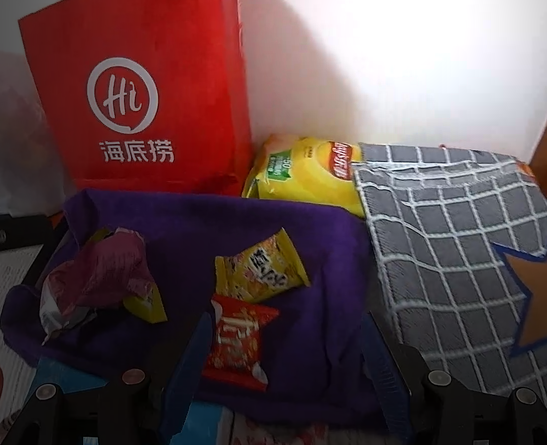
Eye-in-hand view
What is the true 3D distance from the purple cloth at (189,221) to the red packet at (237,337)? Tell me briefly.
~16.0 centimeters
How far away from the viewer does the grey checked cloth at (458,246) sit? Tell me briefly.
Close to 28.7 centimeters.
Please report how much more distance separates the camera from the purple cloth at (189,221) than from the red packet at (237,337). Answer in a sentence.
My estimate is 11.5 centimeters.
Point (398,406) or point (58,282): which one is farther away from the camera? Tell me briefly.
Probably point (58,282).
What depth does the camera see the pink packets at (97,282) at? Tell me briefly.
About 21.5 centimeters.
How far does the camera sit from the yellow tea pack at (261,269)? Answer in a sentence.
It's about 25.0 centimeters away.
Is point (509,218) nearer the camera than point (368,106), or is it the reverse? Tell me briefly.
Point (509,218), it seems.
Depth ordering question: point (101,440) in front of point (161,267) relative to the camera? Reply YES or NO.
YES
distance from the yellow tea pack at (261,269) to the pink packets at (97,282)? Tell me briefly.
Close to 13.4 centimeters.
